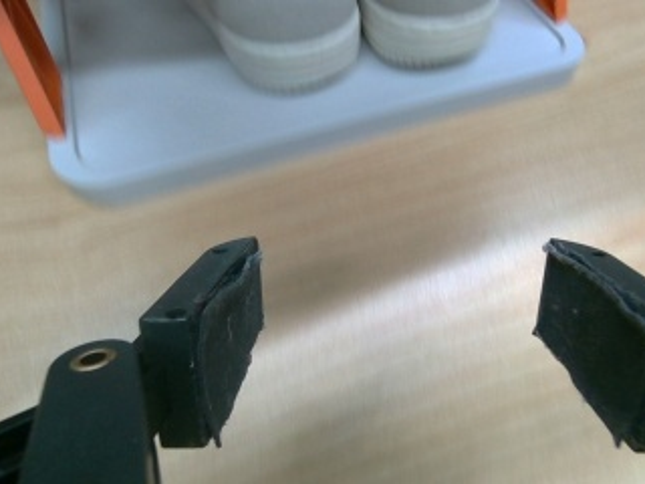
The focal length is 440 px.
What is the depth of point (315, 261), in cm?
15.9
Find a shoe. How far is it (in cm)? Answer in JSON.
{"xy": [422, 33], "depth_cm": 18.6}
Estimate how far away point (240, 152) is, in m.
0.173
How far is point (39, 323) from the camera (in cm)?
14.3
